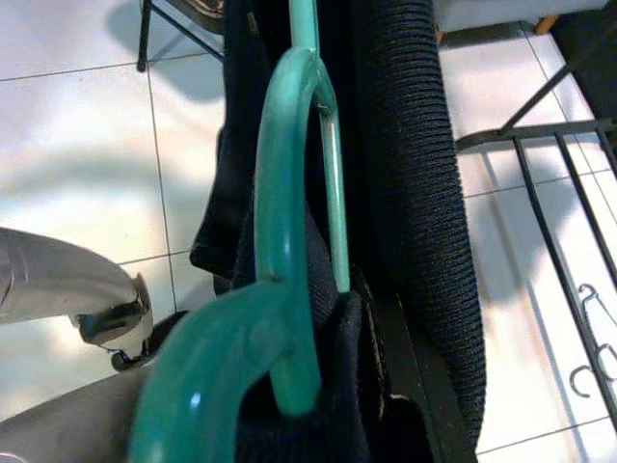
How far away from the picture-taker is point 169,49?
103.7 cm

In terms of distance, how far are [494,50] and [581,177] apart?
1.357ft

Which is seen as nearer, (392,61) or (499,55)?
(392,61)

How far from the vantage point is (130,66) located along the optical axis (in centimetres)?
101.8

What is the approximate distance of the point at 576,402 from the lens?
0.84 meters

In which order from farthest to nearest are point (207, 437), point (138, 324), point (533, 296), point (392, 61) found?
point (533, 296), point (138, 324), point (392, 61), point (207, 437)

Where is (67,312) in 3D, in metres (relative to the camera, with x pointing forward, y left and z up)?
(0.496, 0.306, -0.109)

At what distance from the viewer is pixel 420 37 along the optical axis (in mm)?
87

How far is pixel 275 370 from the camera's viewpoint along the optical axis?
2.24 inches

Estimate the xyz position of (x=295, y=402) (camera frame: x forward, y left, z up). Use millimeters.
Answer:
(57, 2, -26)

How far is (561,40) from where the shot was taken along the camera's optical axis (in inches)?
43.40

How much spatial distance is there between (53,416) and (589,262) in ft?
3.48

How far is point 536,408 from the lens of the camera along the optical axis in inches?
32.57

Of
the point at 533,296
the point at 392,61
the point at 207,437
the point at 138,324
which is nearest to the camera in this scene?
the point at 207,437

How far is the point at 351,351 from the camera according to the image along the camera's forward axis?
0.06 m

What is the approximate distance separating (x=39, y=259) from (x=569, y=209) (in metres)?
1.07

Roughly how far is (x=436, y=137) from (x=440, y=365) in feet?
0.16

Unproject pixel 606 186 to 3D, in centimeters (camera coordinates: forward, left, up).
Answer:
(97.0, -75.1, 10.1)

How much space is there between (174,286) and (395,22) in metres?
0.90

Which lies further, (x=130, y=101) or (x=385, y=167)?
(x=130, y=101)

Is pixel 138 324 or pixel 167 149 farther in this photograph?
pixel 167 149

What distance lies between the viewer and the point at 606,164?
991 millimetres
